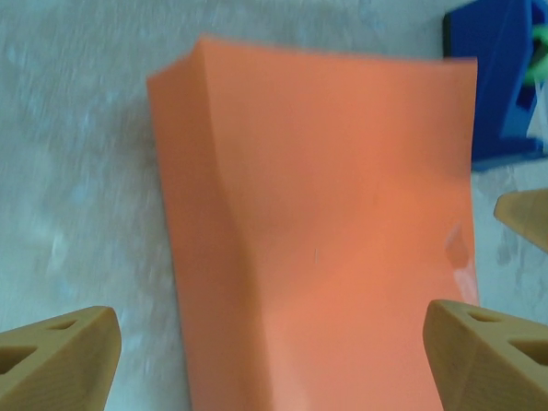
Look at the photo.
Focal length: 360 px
Prompt: In the photo, is the paper at pixel (324, 227) right or left of the blue block at pixel (504, 70)?
(1) left
(2) right
Response: 1

Prompt: For moving the paper at pixel (324, 227) to the blue block at pixel (504, 70), state the direction in the image: up or down.
(1) up
(2) down
Response: 1

Prompt: Which way, closer to the camera or farther from it, must the blue block at pixel (504, 70) be carried to arrive at the paper at pixel (324, 227)?
(1) closer
(2) farther
Response: 1

